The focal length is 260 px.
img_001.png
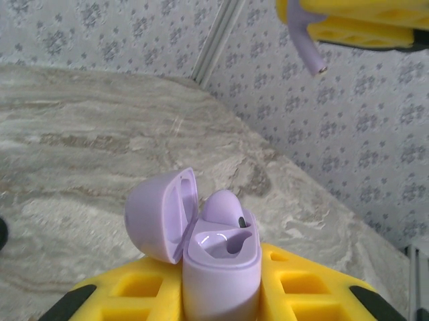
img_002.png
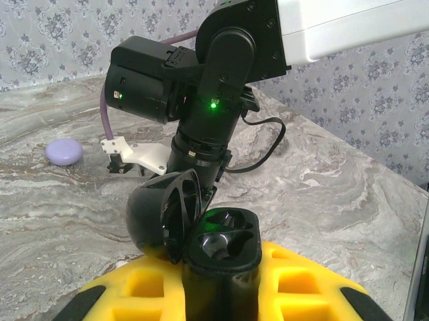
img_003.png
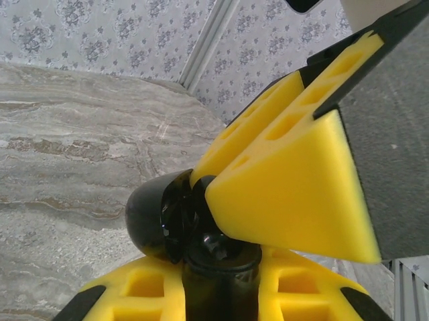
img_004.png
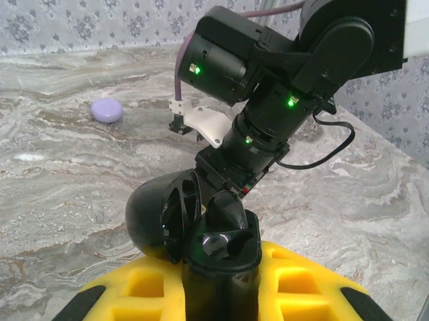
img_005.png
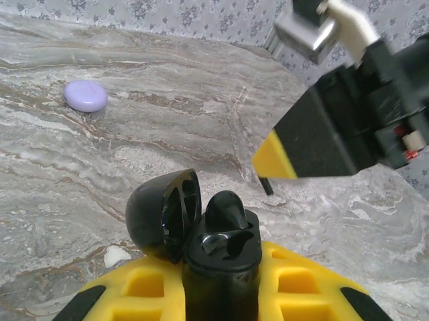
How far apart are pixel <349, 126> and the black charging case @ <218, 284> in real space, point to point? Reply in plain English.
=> Close to 13.1 cm.
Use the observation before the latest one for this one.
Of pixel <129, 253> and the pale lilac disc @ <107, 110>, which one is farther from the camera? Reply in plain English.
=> The pale lilac disc @ <107, 110>.
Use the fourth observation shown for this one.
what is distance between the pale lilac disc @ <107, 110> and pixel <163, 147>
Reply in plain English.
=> Straight line: 10.6 cm.
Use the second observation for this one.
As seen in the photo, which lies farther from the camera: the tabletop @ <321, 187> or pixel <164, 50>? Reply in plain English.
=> I'd go with the tabletop @ <321, 187>.
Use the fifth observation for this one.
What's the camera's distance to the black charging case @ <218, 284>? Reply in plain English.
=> It's 6.0 cm away.
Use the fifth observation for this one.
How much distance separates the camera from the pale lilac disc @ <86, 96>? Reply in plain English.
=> That's 31.5 cm.
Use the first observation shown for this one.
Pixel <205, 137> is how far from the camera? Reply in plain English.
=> Depth: 54.5 cm.
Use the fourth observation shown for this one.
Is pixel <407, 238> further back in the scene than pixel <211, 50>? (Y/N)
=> Y.
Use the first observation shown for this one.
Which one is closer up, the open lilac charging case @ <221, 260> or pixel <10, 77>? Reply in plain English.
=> The open lilac charging case @ <221, 260> is nearer.
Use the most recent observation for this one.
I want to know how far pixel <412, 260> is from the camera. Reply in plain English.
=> The camera is 38.3 cm from pixel <412, 260>.
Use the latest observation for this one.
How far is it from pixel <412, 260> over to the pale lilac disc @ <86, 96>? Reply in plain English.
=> About 50.4 cm apart.
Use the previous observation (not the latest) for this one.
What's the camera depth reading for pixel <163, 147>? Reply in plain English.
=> Roughly 41.9 cm.
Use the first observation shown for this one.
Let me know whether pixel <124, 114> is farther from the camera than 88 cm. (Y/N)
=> N.
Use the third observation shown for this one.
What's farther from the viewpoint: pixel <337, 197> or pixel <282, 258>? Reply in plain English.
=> Pixel <282, 258>.
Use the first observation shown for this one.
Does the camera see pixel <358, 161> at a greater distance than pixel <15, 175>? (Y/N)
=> Y.
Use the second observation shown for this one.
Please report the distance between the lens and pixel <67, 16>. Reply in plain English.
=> About 51.4 cm from the camera.
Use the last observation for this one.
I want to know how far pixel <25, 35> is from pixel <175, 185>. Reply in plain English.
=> Looks like 44.3 cm.
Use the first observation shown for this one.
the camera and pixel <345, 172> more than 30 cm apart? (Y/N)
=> Y.
